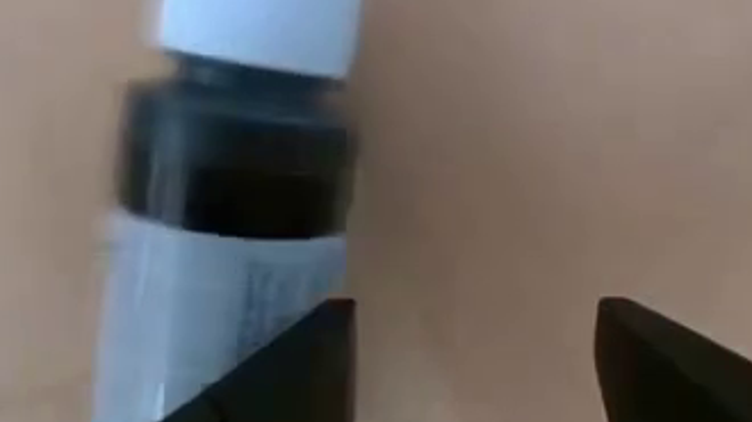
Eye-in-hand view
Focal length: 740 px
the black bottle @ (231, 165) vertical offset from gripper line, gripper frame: up by 28mm
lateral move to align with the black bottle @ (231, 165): left by 33mm
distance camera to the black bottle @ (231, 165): 92mm
